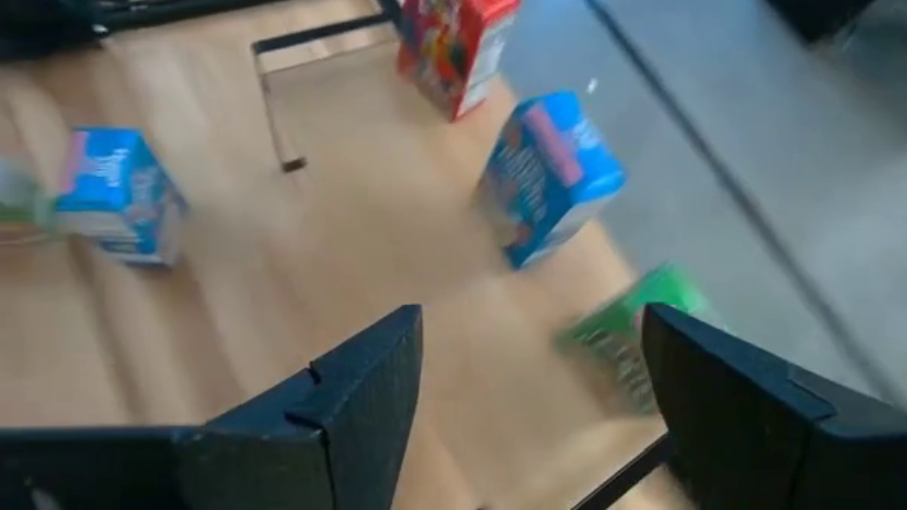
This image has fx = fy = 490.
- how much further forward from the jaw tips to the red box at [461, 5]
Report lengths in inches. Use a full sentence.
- The approach depth from the fingertips to the red box at [461, 5] is about 10.6 in.
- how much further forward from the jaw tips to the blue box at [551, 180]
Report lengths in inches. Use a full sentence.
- The approach depth from the fingertips to the blue box at [551, 180] is about 7.6 in.
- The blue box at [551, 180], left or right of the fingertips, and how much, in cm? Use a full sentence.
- The lateral move that lines the hand up with the blue box at [551, 180] is 2.4 cm right.
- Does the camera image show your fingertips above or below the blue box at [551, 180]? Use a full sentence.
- In the camera image, the fingertips are below the blue box at [551, 180].
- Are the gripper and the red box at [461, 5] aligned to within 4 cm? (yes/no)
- no
